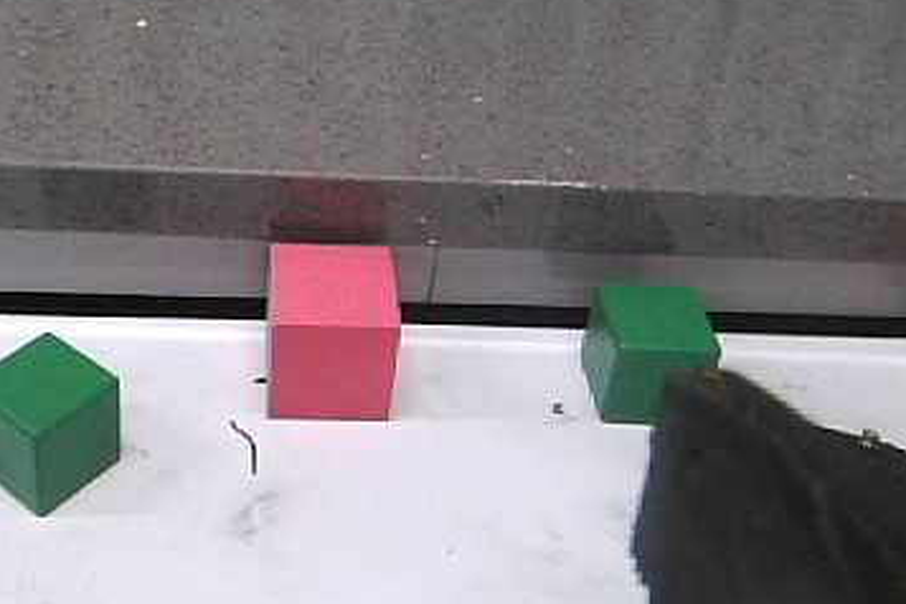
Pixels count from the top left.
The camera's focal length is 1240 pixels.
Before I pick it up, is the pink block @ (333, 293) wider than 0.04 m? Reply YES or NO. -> YES
